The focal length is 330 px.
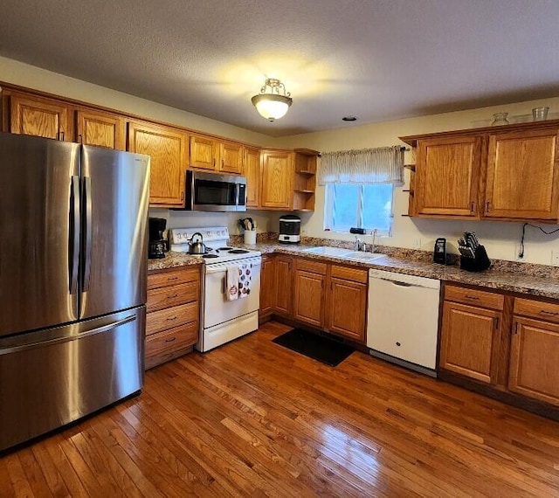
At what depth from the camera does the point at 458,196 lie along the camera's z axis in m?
2.94

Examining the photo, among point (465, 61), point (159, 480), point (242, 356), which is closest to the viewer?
point (159, 480)

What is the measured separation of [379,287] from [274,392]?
1.34 metres

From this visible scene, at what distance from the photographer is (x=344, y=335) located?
3.44m

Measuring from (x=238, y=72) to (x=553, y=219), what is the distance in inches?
103

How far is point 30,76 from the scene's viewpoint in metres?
2.54

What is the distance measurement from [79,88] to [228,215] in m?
1.97

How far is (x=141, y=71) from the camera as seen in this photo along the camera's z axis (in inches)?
100

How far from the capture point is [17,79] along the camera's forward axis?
2484mm

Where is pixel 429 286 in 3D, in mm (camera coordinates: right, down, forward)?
(1257, 312, 2801)

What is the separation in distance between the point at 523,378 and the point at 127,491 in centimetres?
265

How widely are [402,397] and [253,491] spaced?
1.41 m

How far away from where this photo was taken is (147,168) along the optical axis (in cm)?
235

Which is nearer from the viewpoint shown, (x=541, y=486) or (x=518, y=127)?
(x=541, y=486)

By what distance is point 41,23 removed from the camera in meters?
1.91

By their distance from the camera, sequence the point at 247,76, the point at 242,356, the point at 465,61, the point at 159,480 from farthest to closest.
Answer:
1. the point at 242,356
2. the point at 247,76
3. the point at 465,61
4. the point at 159,480

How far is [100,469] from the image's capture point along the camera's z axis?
1764mm

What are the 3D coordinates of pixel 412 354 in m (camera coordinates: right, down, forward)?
(1.18, 0.93, 2.95)

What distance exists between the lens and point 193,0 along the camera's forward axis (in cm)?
163

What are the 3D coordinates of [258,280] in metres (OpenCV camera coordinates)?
(-0.23, 0.35, 3.71)

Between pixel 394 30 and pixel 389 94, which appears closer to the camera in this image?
pixel 394 30

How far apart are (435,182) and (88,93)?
3.16 metres

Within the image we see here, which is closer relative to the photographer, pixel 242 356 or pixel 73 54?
pixel 73 54
